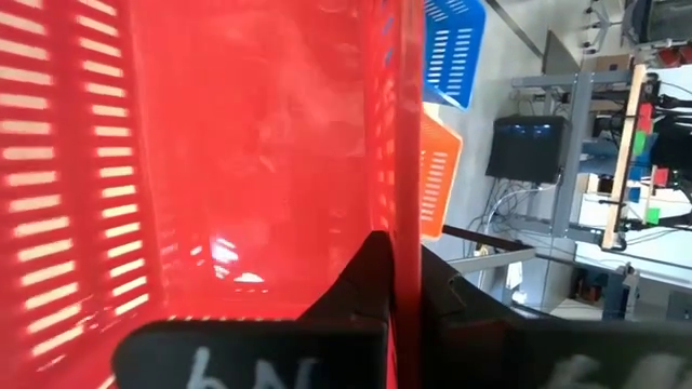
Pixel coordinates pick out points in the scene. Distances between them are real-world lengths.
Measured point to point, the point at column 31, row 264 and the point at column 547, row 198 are 3.23m apart.
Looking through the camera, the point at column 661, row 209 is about 2.42m away.
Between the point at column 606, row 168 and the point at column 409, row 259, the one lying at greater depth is the point at column 606, row 168.
